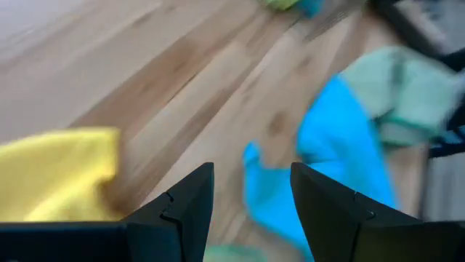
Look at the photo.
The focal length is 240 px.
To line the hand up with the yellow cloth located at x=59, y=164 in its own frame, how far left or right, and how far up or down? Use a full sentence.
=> To center the yellow cloth located at x=59, y=164 on the tool axis, the gripper moves 14.6cm to the left and 2.9cm down.
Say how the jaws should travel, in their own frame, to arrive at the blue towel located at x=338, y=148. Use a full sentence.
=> In the gripper frame, the offset from the fingertips to the blue towel located at x=338, y=148 is 11.4cm to the right, 5.9cm down and 16.3cm forward.
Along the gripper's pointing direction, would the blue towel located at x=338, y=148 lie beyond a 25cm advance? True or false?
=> False.
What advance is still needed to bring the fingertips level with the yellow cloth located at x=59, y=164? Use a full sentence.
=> Ignoring sideways offset, the yellow cloth located at x=59, y=164 is ahead of the fingertips along the gripper's pointing direction by 6.4cm.
